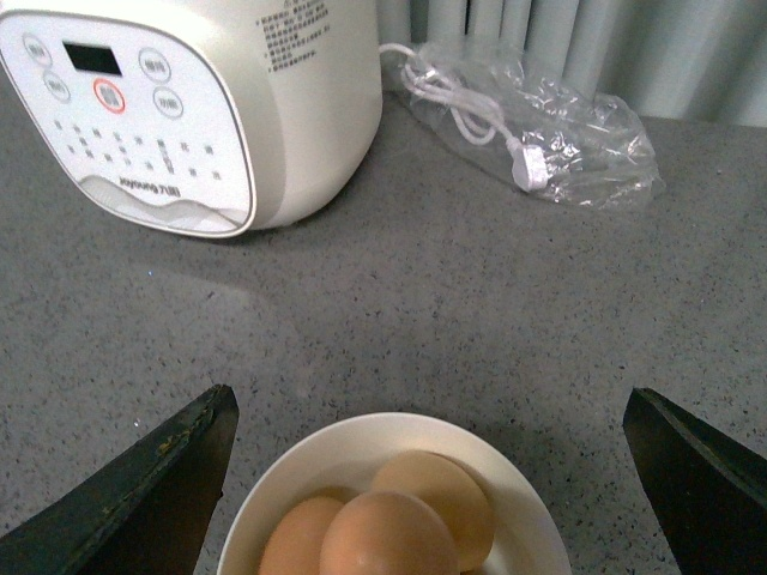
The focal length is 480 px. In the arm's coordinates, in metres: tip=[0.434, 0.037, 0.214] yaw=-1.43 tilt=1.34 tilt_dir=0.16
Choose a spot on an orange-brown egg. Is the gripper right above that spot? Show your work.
Orange-brown egg: at (291, 554)
Where the gripper would land: (421, 507)
Gap right in the picture ≈ -0.044 m
Gap up in the picture ≈ 0.000 m
Picture right, in the arm's axes = (cos(yaw), sin(yaw)) = (cos(-1.43), sin(-1.43)) = (0.140, -0.990)
Picture up, in the arm's axes = (-sin(yaw), cos(yaw)) = (0.990, 0.140)
Move = gap right · picture right + gap up · picture up = -0.044 · (0.140, -0.990) + 0.000 · (0.990, 0.140) = (-0.006, 0.044) m
Goal = tip + move = (0.434, 0.037) + (-0.006, 0.044) = (0.428, 0.081) m
Distance to move = √((-0.006)² + 0.044²) = 0.044 m
Lined up (within 0.02 m)? 0.044 ≥ 0.02, so no
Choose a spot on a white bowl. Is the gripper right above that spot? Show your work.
White bowl: at (344, 454)
Where the gripper would land: (421, 507)
Gap right in the picture ≈ -0.030 m
Gap up in the picture ≈ 0.040 m
Picture right, in the arm's axes = (cos(yaw), sin(yaw)) = (cos(-1.43), sin(-1.43)) = (0.140, -0.990)
Picture up, in the arm's axes = (-sin(yaw), cos(yaw)) = (0.990, 0.140)
Move = gap right · picture right + gap up · picture up = -0.030 · (0.140, -0.990) + 0.040 · (0.990, 0.140) = (0.035, 0.035) m
Goal = tip + move = (0.434, 0.037) + (0.035, 0.035) = (0.469, 0.072) m
Distance to move = √(0.035² + 0.035²) = 0.049 m
Lined up (within 0.02 m)? 0.049 ≥ 0.02, so no
